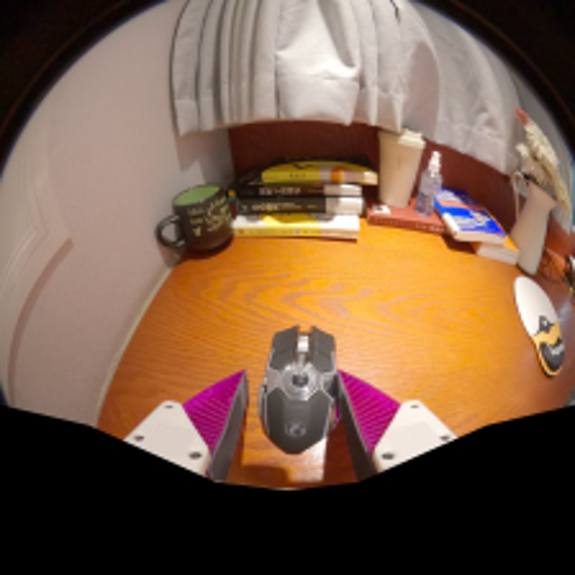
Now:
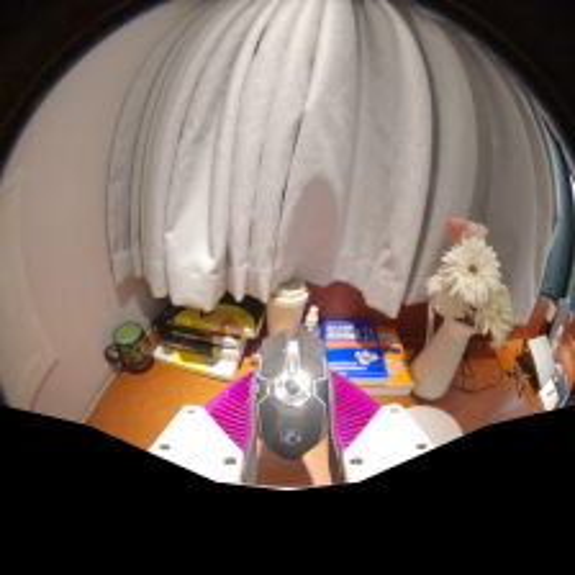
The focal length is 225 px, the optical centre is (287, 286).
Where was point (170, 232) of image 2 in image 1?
[283, 50]
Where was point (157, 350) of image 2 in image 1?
[237, 219]
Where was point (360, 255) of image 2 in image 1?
[454, 120]
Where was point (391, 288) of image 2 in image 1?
[497, 144]
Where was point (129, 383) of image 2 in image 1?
[197, 273]
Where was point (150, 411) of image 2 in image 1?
[245, 300]
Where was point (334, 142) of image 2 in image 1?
out of view
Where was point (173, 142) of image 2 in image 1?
out of view
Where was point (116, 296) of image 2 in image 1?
[176, 154]
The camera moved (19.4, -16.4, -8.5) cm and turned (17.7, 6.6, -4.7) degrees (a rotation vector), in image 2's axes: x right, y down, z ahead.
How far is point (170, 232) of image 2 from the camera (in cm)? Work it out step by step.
In image 1: (283, 50)
Lens distortion: too large to triangulate
Depth by eye ≈ 33.7 cm
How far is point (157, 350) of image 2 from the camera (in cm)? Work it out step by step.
In image 1: (237, 219)
Lens distortion: too large to triangulate
Depth by eye ≈ 47.6 cm
